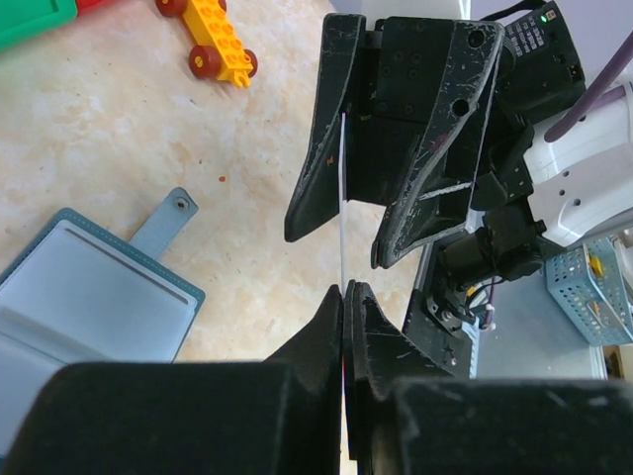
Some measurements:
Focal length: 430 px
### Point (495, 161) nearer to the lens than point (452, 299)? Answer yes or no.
Yes.

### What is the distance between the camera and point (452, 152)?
21.0 cm or so.

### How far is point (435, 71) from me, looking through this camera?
Point (435, 71) sits about 20.5 cm away.

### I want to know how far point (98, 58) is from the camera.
33.1 cm, roughly.

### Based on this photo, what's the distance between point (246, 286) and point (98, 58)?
Around 20.4 cm.

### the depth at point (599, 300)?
That's 74.9 cm.

